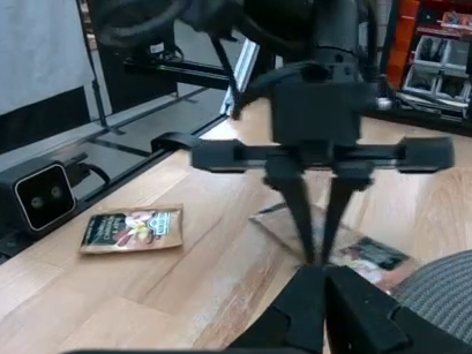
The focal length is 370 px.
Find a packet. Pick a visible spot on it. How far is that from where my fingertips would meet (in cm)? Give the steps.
Where the fingertips would meet: pixel (323, 272), depth ≈ 10.9 cm
Packet: pixel (140, 228), depth ≈ 30.5 cm
Forward = object depth - fingertip depth = 30.5 - 10.9 = 19.6 cm
Right of the fingertips ≈ -13.0 cm
Down from the fingertips ≈ -0.2 cm
Total distance = √(forward² + right² + down²) = √(19.6² + (-13.0)² + (-0.2)²) = 23.5 cm
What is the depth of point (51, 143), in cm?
212.5
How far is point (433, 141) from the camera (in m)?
0.252
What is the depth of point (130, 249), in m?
0.286
